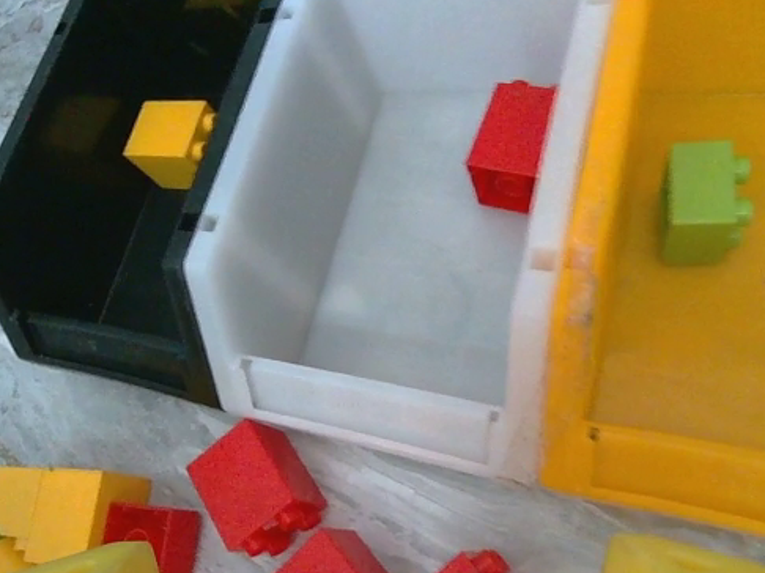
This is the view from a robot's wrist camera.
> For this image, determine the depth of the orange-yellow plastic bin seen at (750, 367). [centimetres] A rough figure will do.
That's 21 cm.
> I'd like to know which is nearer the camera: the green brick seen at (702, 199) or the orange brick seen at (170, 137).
Pretty sure it's the green brick.
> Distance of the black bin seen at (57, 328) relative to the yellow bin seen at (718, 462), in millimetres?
I get 255 mm.
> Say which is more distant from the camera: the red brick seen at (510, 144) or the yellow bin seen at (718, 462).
That would be the red brick.
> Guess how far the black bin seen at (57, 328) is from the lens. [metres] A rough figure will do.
0.27 m from the camera.
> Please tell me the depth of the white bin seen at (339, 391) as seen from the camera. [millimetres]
Depth: 212 mm.
